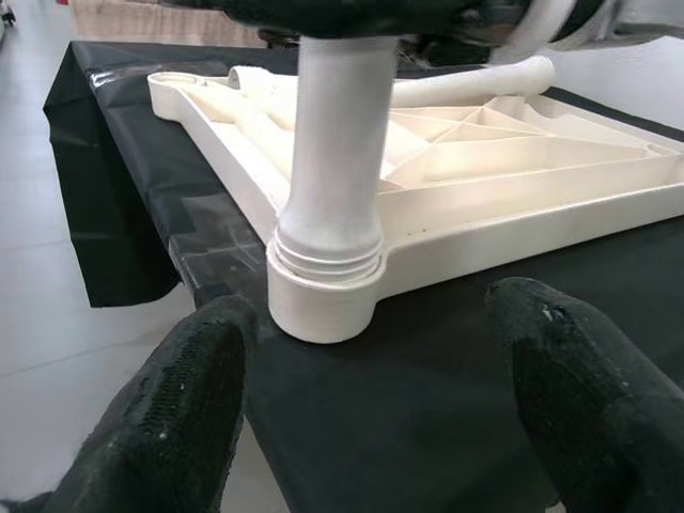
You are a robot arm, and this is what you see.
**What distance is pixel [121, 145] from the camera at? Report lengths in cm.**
Approximately 35.2 cm

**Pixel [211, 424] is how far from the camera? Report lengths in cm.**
Approximately 7.1 cm

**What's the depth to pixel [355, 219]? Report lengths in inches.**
Approximately 6.9 in

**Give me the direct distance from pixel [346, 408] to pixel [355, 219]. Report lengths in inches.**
Approximately 3.1 in

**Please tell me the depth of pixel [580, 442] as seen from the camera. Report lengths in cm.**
Approximately 6.6 cm

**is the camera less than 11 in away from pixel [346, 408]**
Yes

